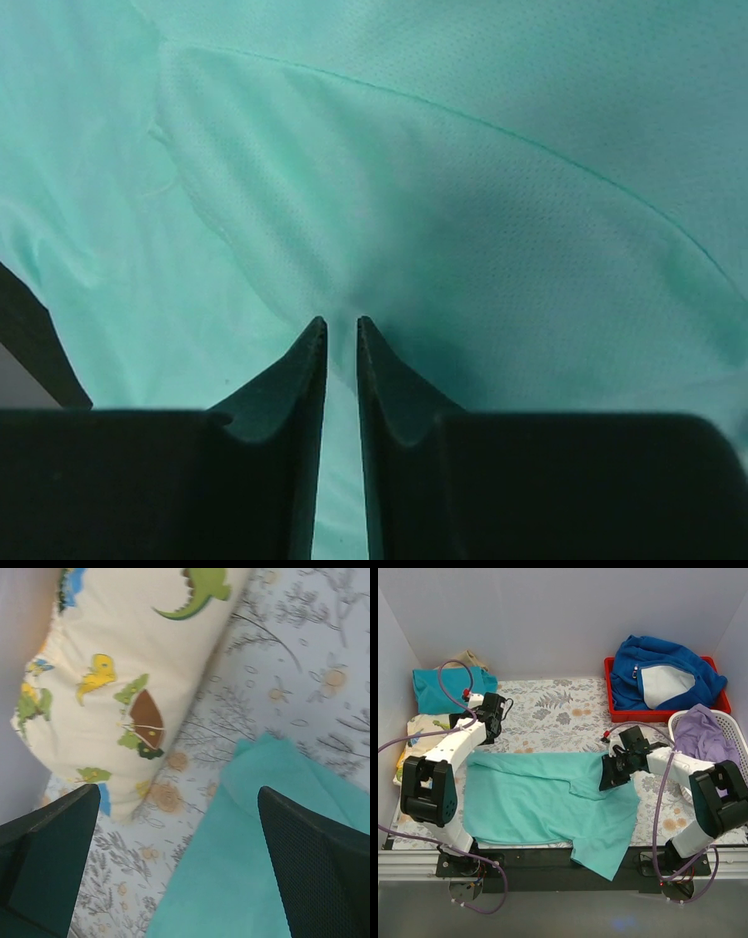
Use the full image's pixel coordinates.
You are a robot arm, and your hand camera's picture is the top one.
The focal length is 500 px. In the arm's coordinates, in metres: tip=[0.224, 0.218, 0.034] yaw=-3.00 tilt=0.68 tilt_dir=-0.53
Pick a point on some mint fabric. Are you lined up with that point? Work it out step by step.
Mint fabric: pixel (471, 182)
Spot straight below the gripper: (358, 311)
Gap right in the picture: about 0.031 m
Gap up in the picture: about 0.047 m
Picture right, in the arm's axes = (cos(yaw), sin(yaw)) = (cos(-3.00), sin(-3.00)) = (-0.990, -0.141)
Picture up, in the arm's axes = (-sin(yaw), cos(yaw)) = (0.141, -0.990)
Move = gap right * picture right + gap up * picture up = 0.031 * (-0.990, -0.141) + 0.047 * (0.141, -0.990) = (-0.024, -0.051) m
Goal = tip + move = (0.224, 0.218) + (-0.024, -0.051) = (0.200, 0.167) m
Length of the move = sqrt((-0.024)^2 + (-0.051)^2) = 0.056 m
Lined up (within 0.02 m)? 0.056 >= 0.02, so no
